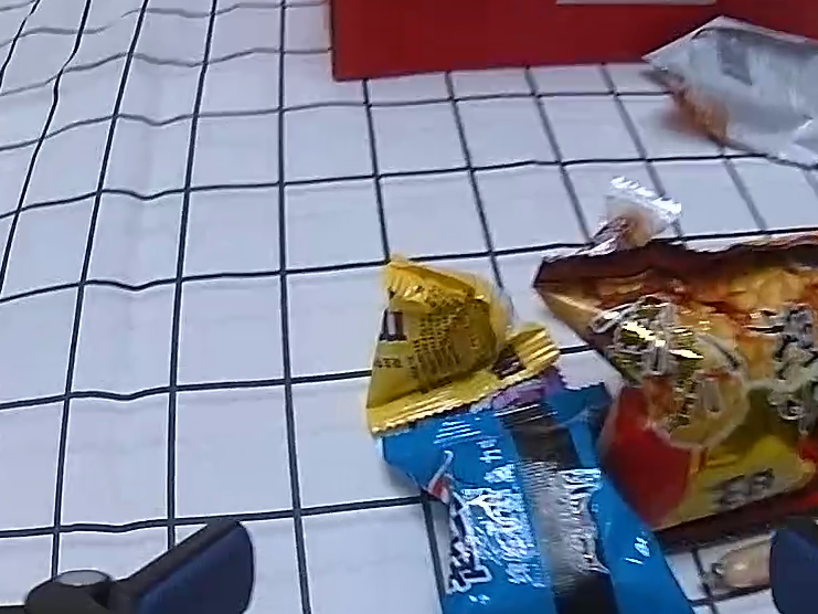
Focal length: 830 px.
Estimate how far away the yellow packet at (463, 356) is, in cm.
25.9
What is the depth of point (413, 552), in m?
0.229
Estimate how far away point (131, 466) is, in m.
0.234
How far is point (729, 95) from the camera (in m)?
0.340
